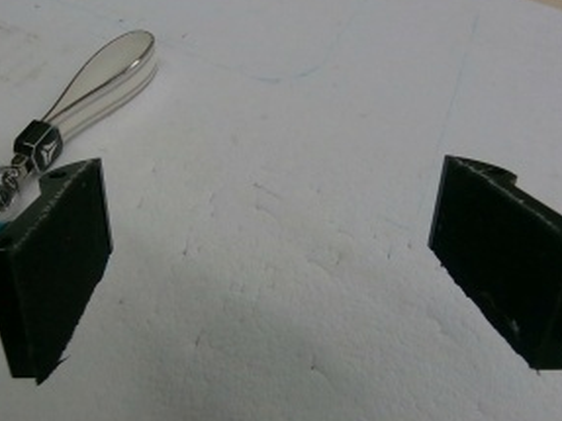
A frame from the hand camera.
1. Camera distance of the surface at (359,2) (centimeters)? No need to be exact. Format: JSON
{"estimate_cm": 28}
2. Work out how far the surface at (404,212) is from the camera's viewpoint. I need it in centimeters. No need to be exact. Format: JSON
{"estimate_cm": 18}
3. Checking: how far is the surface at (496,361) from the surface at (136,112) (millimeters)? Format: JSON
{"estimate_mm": 172}
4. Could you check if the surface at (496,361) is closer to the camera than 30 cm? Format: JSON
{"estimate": true}
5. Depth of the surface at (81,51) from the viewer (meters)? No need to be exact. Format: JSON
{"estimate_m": 0.21}
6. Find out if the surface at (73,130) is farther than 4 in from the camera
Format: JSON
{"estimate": true}
